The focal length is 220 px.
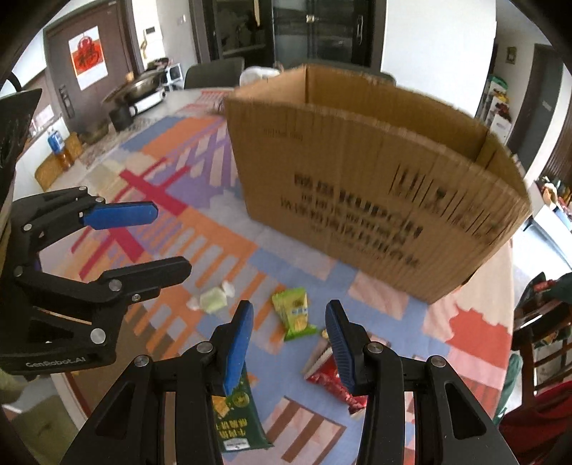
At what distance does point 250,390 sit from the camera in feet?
0.493

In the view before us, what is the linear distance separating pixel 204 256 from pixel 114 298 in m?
0.158

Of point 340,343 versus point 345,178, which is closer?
point 340,343

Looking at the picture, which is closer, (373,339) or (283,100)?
(373,339)

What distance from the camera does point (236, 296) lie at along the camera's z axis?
204 millimetres

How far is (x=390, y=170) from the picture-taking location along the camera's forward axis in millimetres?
112

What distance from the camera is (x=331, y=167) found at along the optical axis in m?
0.136

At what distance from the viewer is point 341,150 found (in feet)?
0.396

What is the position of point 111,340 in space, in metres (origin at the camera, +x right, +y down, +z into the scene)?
(-0.071, 0.038, 0.061)

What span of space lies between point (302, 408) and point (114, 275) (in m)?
0.164

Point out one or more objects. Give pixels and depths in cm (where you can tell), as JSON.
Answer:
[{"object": "wooden chair", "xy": [543, 322]}, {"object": "pale green wrapped candy", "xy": [213, 299], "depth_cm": 19.2}, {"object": "red-and-gold packet", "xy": [333, 376]}, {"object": "dark green packet", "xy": [234, 419], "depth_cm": 13.0}]

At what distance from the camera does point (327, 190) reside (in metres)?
0.154

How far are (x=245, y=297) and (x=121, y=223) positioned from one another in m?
0.130

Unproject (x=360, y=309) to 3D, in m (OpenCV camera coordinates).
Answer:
(0.066, 0.059, 0.192)

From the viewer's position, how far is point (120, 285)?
0.262 feet

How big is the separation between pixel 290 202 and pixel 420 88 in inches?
49.41

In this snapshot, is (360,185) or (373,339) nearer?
(360,185)

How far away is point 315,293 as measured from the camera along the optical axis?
0.667 feet
